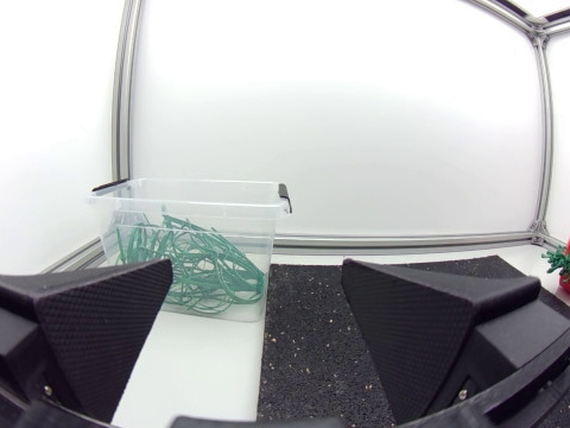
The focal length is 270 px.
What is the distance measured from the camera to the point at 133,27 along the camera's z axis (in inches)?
18.33

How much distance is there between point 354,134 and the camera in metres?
0.597

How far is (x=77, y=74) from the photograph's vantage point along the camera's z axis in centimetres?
35.6

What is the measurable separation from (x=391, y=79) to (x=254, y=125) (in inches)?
14.04

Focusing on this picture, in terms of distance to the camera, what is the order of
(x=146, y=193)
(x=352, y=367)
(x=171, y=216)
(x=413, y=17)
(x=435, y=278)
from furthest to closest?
1. (x=413, y=17)
2. (x=146, y=193)
3. (x=171, y=216)
4. (x=352, y=367)
5. (x=435, y=278)

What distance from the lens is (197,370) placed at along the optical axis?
0.839 feet

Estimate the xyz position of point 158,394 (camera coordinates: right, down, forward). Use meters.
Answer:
(-0.122, 0.189, 0.209)

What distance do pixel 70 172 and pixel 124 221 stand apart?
0.767ft

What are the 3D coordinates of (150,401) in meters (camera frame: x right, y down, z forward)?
(-0.127, 0.193, 0.198)

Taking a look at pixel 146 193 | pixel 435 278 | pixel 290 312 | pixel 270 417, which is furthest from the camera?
pixel 146 193

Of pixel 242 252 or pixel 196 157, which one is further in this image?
pixel 196 157

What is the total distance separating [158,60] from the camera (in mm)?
529

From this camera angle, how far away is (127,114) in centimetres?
52.9

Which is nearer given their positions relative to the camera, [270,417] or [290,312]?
[270,417]

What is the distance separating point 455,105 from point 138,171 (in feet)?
2.815

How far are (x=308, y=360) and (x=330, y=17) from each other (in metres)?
0.686

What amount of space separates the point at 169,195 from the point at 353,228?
435 millimetres

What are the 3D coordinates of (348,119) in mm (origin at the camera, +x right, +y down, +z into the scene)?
(151, -216, 587)

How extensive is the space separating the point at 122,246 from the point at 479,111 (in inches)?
35.21

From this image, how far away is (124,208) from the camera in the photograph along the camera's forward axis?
29.7 centimetres

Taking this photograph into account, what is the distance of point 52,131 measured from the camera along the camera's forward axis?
1.064 ft

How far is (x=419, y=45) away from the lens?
0.538 metres

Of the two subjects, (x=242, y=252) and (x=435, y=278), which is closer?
(x=435, y=278)
